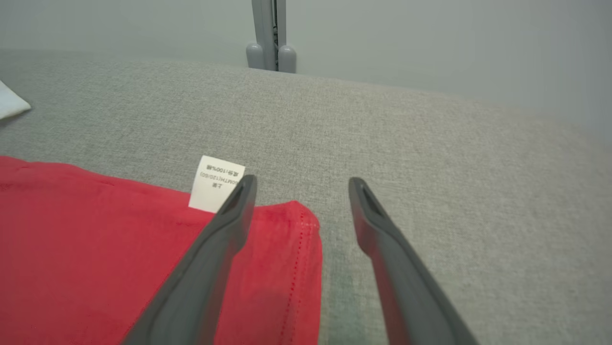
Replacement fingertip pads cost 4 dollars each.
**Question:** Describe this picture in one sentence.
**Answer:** Two dark gripper fingers are held over a red piece of cloth with a white tag, lying on a grey textured surface.

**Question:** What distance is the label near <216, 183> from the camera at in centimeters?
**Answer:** 13.2 centimeters

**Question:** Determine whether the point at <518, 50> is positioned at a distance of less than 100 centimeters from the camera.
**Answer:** yep

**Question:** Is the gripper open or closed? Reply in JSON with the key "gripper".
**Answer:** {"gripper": "open"}

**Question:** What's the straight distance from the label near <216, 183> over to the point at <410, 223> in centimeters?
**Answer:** 12.0 centimeters

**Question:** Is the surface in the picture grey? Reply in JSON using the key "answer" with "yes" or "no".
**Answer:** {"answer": "yes"}

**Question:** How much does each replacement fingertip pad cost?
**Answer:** 4 dollars

